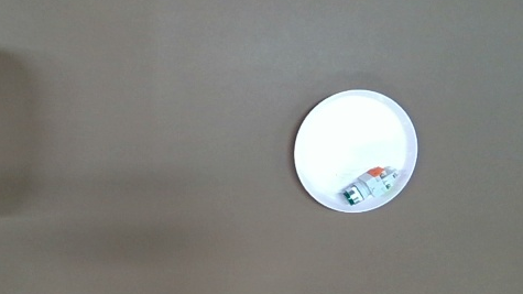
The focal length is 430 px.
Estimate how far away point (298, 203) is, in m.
0.665
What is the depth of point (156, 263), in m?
0.683
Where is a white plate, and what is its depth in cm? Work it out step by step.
Location: (358, 130)
Edge pixels: (294, 151), (416, 151)
Size in pixels = 416 − 294 = 122 px
Real size ≈ 18.4 cm
Distance from the camera = focal length × real size ÷ size in pixels = 430 × 18.4 ÷ 122 = 64.9 cm
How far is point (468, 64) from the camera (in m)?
0.631
